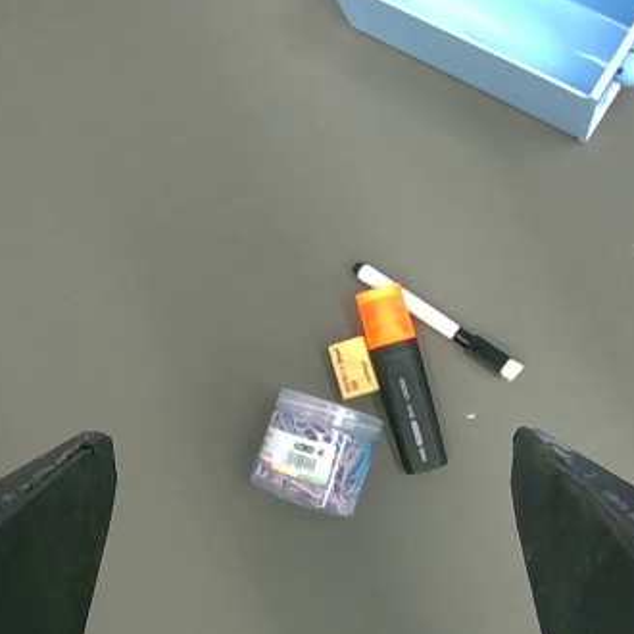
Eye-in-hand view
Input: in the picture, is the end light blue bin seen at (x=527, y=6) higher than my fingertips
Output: Yes
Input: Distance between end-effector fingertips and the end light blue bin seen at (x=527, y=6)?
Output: About 39.5 cm
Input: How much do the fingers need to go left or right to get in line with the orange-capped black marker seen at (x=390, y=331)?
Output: Right 4.5 cm
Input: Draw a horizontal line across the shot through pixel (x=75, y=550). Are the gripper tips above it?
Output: Yes
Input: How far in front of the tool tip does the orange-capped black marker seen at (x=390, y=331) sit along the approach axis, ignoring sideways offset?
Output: About 19.7 cm
